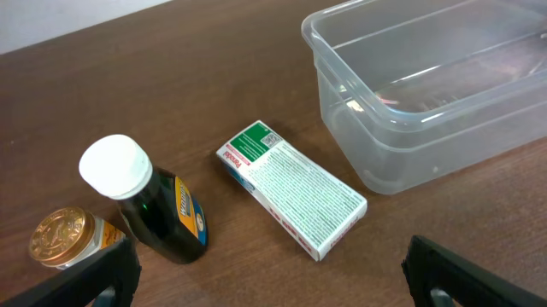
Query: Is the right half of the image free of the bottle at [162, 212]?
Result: Yes.
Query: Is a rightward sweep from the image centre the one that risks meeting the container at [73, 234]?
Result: No.
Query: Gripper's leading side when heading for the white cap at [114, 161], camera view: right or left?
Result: Left.
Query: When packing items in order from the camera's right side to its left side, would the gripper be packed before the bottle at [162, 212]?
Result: Yes.
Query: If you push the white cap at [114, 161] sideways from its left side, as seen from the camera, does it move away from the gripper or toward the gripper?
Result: Toward the gripper.
